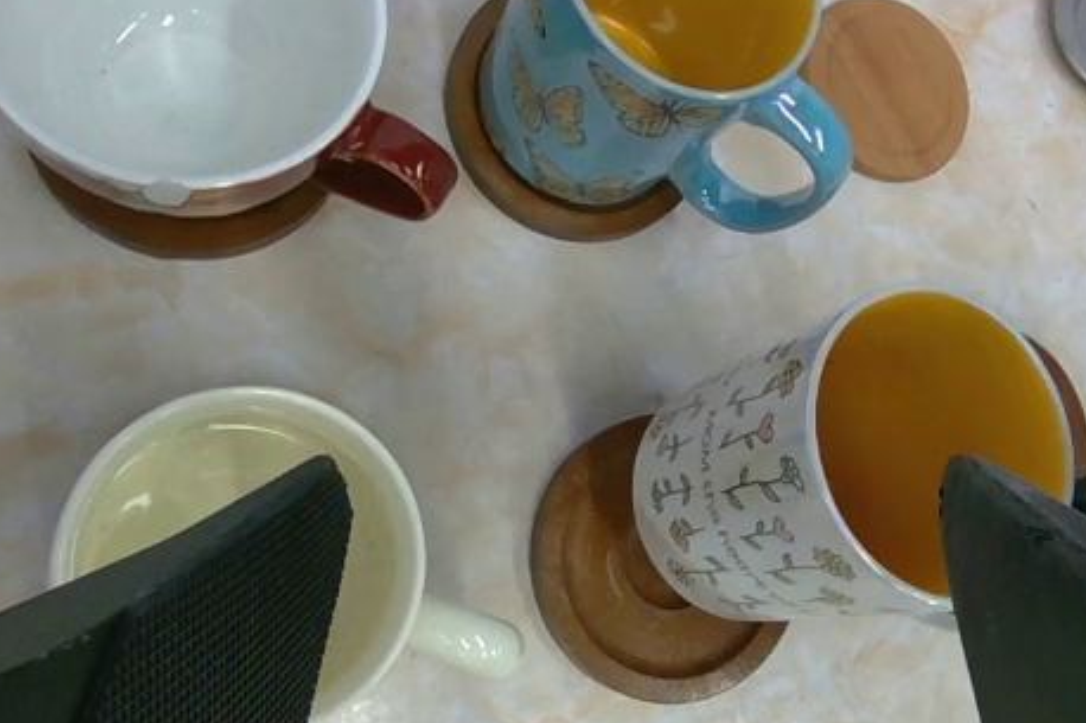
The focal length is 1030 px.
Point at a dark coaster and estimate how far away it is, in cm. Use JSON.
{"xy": [627, 577], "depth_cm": 38.5}
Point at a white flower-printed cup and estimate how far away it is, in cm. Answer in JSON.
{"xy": [857, 458], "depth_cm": 35.6}
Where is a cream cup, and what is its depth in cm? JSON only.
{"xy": [162, 487], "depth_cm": 33.3}
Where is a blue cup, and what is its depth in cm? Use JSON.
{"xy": [667, 8], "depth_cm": 36.2}
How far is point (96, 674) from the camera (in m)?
0.08
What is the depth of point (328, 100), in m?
0.31
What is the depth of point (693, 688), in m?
0.39
